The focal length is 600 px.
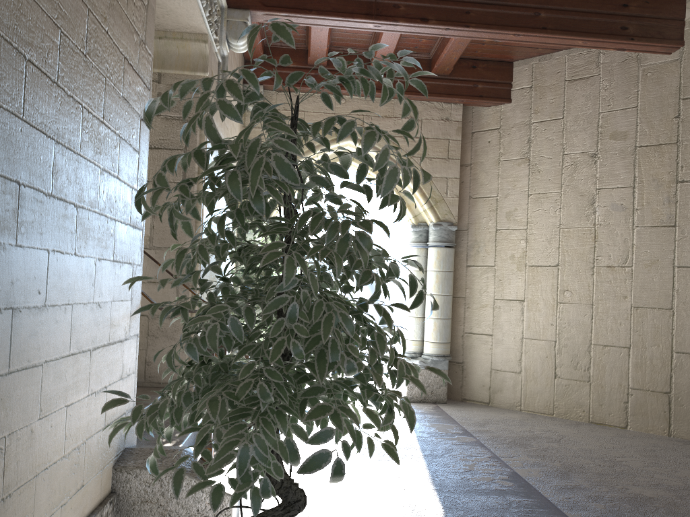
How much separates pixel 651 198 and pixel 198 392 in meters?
4.65

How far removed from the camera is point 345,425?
120cm

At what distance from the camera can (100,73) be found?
1.76m

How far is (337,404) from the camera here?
1257mm

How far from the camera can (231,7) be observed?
4082 millimetres

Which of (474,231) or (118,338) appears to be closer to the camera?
(118,338)

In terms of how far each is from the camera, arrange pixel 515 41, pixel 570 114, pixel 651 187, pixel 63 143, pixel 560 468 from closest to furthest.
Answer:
pixel 63 143 → pixel 560 468 → pixel 515 41 → pixel 651 187 → pixel 570 114

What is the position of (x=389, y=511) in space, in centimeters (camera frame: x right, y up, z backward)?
(21, -107, -282)

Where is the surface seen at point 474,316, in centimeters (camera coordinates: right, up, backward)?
(129, -30, -592)

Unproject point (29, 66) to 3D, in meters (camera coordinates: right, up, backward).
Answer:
(-0.69, 0.48, -1.31)

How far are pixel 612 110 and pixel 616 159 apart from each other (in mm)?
435

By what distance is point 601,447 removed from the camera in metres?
4.31

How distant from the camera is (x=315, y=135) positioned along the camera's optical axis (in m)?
1.30

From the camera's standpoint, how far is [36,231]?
4.54ft

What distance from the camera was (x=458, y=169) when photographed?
5848mm

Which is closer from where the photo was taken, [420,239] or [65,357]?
[65,357]

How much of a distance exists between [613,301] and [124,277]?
428cm

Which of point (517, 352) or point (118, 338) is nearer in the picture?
point (118, 338)

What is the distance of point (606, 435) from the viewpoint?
4.72m

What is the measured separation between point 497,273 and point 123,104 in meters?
4.41

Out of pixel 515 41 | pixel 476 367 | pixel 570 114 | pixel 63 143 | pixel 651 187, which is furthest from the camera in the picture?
pixel 476 367

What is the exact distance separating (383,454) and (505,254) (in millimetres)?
2675

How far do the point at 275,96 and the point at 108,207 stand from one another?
13.6 ft
